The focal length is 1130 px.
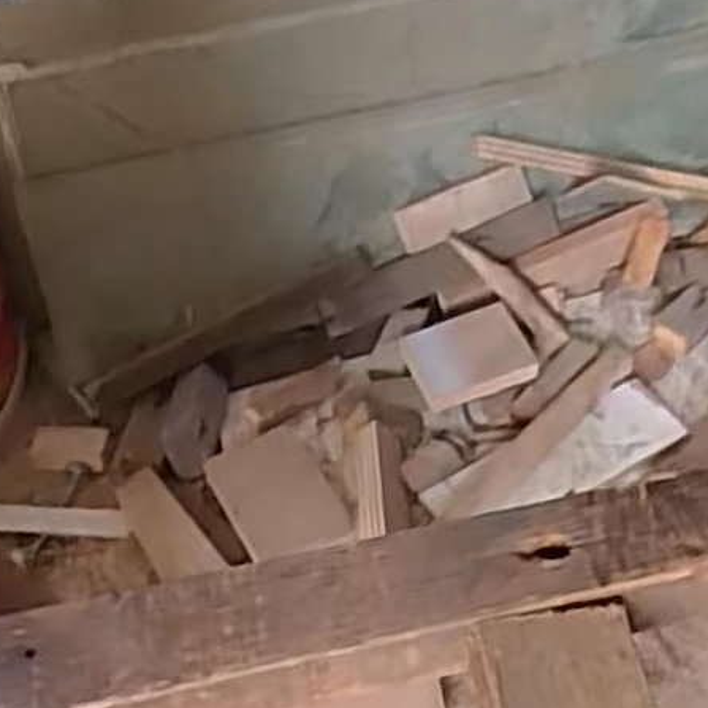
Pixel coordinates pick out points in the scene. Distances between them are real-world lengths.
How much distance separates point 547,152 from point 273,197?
0.662 ft

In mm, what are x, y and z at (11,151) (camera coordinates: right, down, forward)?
(-234, -139, 794)

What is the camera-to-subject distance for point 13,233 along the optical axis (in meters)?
0.833

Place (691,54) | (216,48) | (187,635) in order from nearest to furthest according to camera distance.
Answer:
1. (187,635)
2. (216,48)
3. (691,54)

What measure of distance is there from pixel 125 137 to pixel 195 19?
9.6 cm

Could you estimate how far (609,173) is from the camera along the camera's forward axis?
82.0cm

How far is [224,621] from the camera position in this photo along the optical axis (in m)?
0.217

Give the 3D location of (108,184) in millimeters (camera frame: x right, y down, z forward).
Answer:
(-171, -119, 804)

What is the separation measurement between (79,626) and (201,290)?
625mm

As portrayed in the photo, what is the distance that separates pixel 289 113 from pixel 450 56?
0.125 meters

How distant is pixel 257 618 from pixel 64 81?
2.025 ft

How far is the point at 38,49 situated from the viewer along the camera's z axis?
2.532ft

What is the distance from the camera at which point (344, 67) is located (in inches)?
31.46

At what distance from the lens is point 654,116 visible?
85.7cm

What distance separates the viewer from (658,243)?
821 millimetres

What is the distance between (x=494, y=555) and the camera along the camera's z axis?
0.225 meters

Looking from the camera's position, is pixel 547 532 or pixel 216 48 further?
pixel 216 48

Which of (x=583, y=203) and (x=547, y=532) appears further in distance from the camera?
(x=583, y=203)

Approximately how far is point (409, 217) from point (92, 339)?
0.249 meters

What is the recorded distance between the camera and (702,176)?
2.779 ft

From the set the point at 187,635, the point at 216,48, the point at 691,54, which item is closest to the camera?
the point at 187,635

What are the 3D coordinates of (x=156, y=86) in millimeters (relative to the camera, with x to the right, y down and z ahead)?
(-133, -181, 776)

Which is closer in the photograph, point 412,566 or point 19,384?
point 412,566
